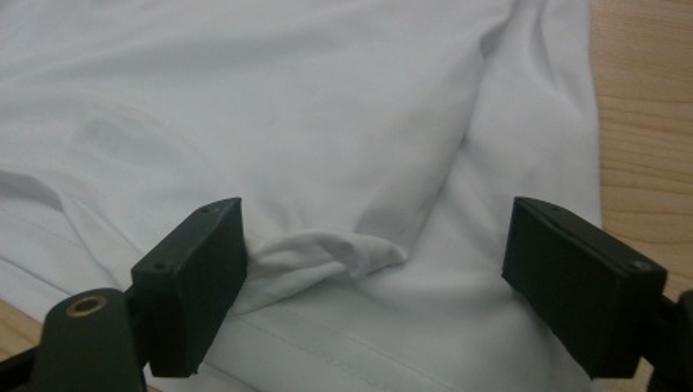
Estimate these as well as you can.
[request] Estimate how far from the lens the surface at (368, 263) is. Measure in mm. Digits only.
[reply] 88
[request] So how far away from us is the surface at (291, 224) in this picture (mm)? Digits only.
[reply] 98
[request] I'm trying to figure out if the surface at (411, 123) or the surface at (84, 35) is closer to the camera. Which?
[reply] surface at (411, 123)
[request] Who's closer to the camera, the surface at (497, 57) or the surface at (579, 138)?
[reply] surface at (579, 138)
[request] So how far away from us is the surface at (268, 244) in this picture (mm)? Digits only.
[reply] 91
